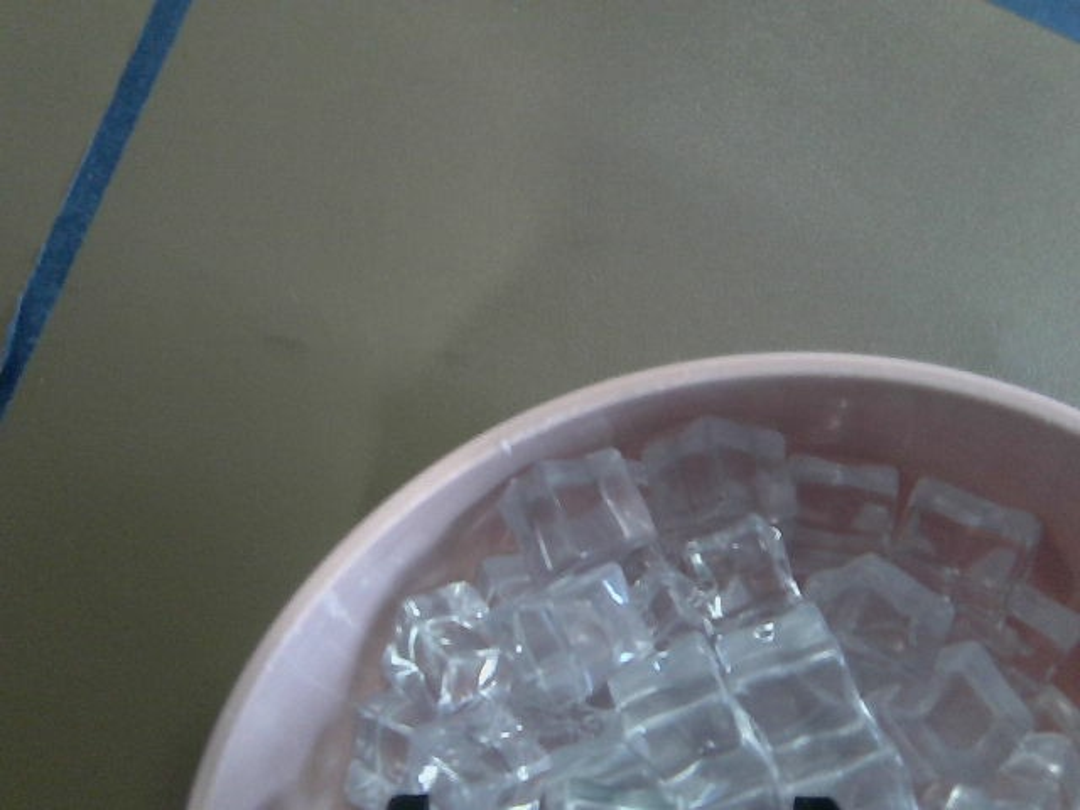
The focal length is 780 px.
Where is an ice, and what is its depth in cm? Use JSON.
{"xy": [890, 623], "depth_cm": 16.4}
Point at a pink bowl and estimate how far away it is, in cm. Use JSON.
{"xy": [991, 437], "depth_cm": 13.2}
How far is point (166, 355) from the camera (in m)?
0.23
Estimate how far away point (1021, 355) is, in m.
0.21
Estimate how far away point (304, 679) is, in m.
0.14
